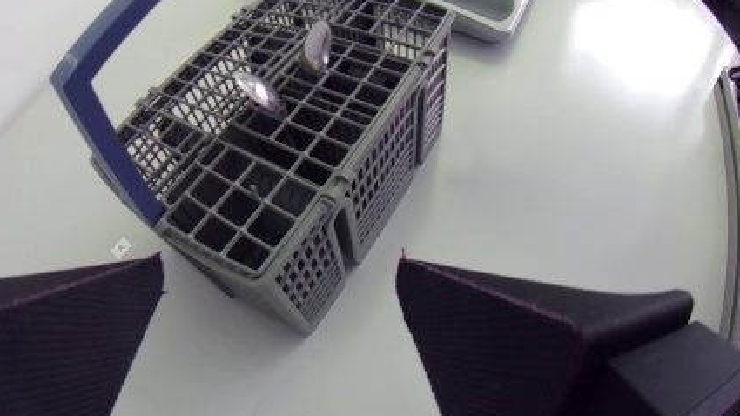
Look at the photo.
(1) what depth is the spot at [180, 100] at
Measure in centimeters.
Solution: ~21.0 cm.
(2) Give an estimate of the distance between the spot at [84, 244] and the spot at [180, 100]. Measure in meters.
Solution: ~0.205 m.
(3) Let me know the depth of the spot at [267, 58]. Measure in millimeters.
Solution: ~229 mm.
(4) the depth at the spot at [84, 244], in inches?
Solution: ~11.8 in.
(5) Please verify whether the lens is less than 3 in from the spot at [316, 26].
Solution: Nope.
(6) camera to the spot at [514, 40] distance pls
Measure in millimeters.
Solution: ~403 mm.
